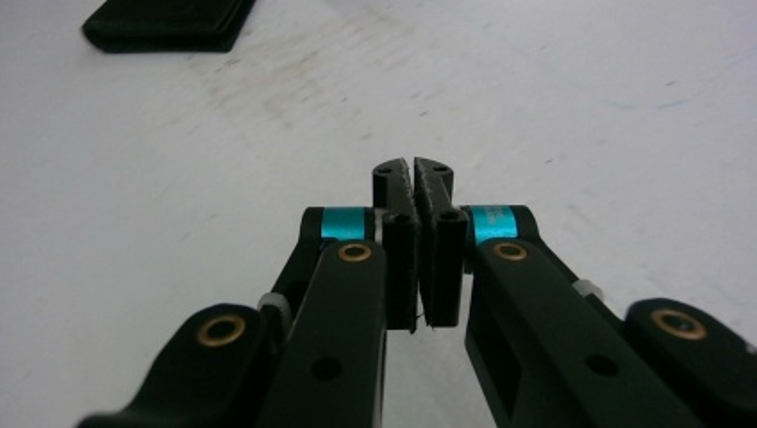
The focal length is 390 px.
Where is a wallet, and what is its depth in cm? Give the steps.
Pixel: (133, 25)
Endpoints: (83, 26), (241, 26)
Span in the image = 241 - 83 = 158 px
Physical span ~ 10.1 cm
Distance = focal length * physical span / span in the image = 390 * 10.1 / 158 = 24.9 cm
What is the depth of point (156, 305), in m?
0.15
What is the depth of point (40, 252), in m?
0.17
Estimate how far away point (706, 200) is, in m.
0.16
